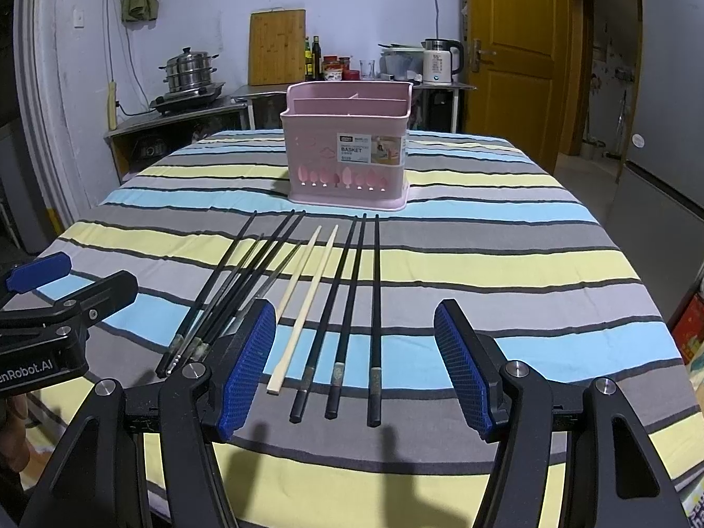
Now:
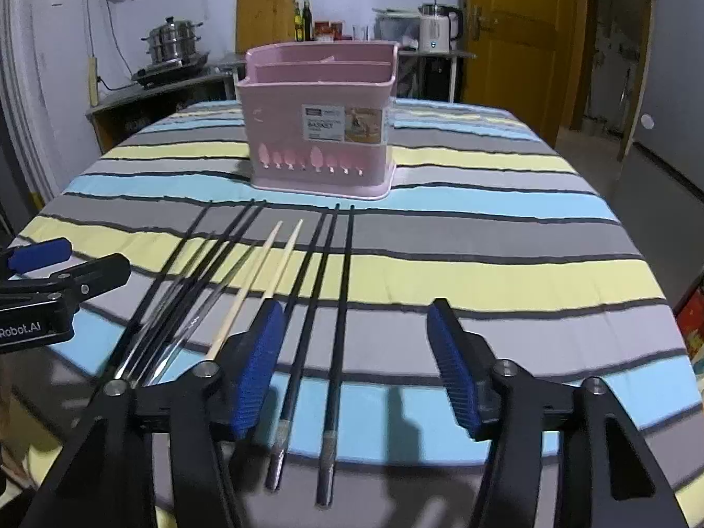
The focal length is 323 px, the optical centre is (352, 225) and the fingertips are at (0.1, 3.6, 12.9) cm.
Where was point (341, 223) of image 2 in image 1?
[369, 227]
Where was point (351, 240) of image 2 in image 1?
[379, 239]
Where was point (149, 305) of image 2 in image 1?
[210, 290]
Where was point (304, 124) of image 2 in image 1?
[338, 148]
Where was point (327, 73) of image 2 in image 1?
[355, 107]
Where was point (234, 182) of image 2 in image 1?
[273, 197]
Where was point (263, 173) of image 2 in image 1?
[300, 189]
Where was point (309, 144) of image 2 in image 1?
[342, 165]
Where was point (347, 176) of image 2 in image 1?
[372, 191]
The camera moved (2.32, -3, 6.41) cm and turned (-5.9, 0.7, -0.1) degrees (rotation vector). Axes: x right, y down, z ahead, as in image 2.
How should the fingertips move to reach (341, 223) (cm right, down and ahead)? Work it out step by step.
Same point in image 1: (369, 227)
Lens distortion: small
Corrected for the turn = (369, 227) rotated by (5.9, -0.7, 0.1) degrees = (365, 194)
Disparity in y = 194 - 223 = -29 px
Pixels from centre = 194 - 225 = -31 px
Depth = (focal length * move down - pixels from centre * move ahead) / disparity = (323 * (-3) - (-31) * 6.41) / (-29) = (-969 - (-198.71)) / (-29) = -770.29 / (-29) = 26.6 cm
Right of the camera = (x - centre x) * depth / focal length = (341 - 352) * 26.6 / 323 = -0.9 cm
Down from the camera = (y - centre y) * depth / focal length = (223 - 225) * 26.6 / 323 = -0.2 cm
Offset = (right, down, depth) - fingertips = (-0.9, -0.2, 26.6) - (0.1, 3.6, 12.9) = (-1.0, -3.8, 13.7) cm
Between the fingers? no
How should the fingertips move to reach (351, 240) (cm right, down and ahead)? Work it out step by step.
Same point in image 1: (379, 239)
Lens distortion: small
Corrected for the turn = (379, 239) rotated by (5.9, -0.7, 0.1) degrees = (375, 206)
Disparity in y = 206 - 240 = -34 px
Pixels from centre = 206 - 225 = -19 px
Depth = (focal length * move down - pixels from centre * move ahead) / disparity = (323 * (-3) - (-19) * 6.41) / (-34) = (-969 - (-121.79)) / (-34) = -847.21 / (-34) = 24.9 cm
Right of the camera = (x - centre x) * depth / focal length = (351 - 352) * 24.9 / 323 = -0.1 cm
Down from the camera = (y - centre y) * depth / focal length = (240 - 225) * 24.9 / 323 = 1.2 cm
Offset = (right, down, depth) - fingertips = (-0.1, 1.2, 24.9) - (0.1, 3.6, 12.9) = (-0.2, -2.4, 12.0) cm
Between the fingers? no
